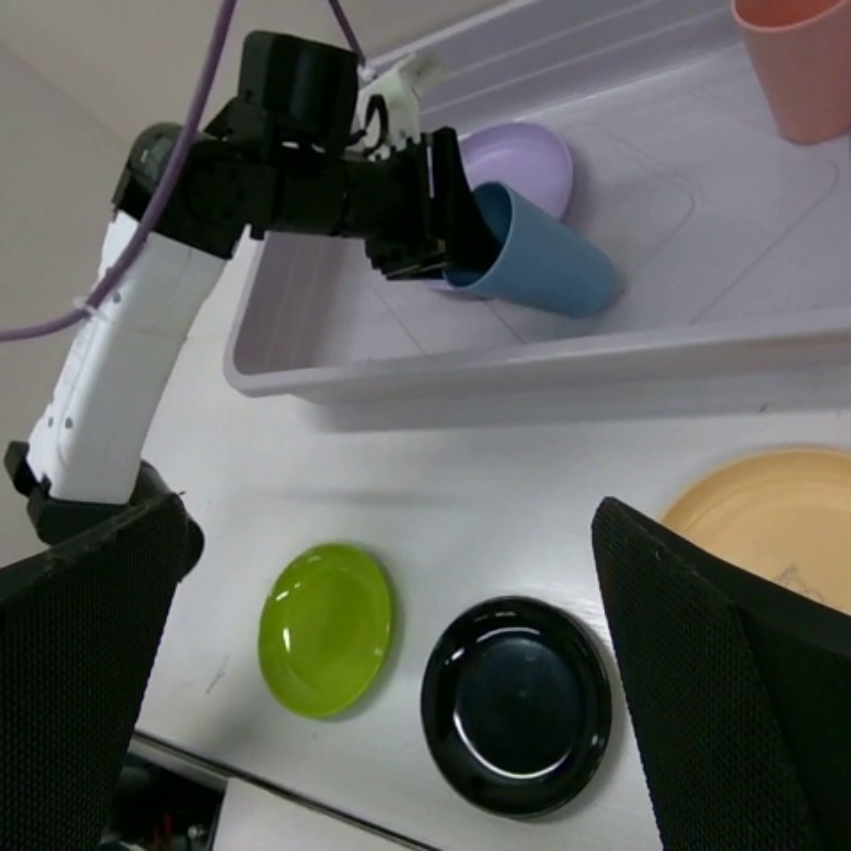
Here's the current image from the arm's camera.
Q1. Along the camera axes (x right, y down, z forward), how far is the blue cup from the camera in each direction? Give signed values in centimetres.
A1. (10.6, -11.7, 54.1)

